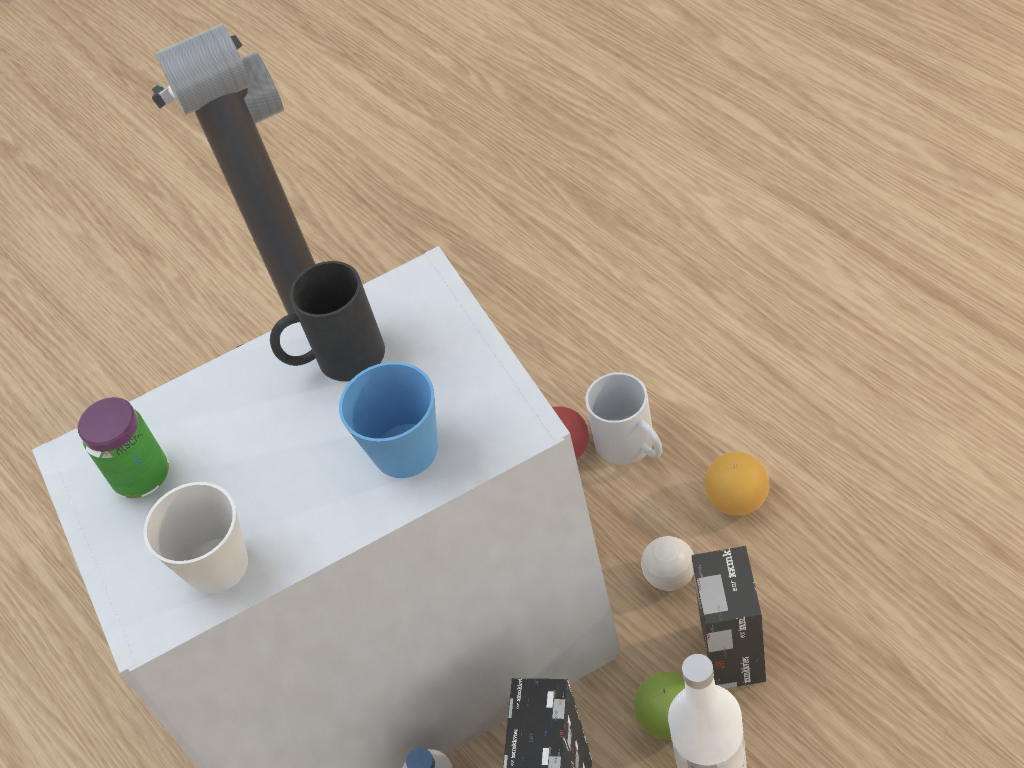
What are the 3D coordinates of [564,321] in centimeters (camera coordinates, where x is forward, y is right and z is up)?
(216.5, 7.5, 8.9)

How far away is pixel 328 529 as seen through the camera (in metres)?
1.452

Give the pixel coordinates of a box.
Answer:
(730, 616)

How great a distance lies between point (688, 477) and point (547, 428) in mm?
539

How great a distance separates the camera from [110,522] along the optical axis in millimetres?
1499

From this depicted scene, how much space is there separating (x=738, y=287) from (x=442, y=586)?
0.797m

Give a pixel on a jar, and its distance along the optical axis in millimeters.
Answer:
[123, 447], 1447 millimeters

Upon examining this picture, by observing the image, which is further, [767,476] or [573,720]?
[767,476]

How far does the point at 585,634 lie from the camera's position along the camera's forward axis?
1762 mm

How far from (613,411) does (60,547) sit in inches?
30.52

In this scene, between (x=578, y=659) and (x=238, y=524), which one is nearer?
(x=238, y=524)

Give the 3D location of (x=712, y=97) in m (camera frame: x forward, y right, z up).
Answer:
(2.386, 0.315, 0.450)

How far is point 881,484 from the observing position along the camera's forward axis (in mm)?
1923

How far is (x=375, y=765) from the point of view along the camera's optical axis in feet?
5.706

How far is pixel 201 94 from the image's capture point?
1.756 m

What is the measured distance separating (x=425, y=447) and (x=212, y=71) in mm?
581

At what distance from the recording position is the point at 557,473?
4.933 feet

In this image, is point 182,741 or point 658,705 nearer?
point 182,741

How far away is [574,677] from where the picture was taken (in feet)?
5.981
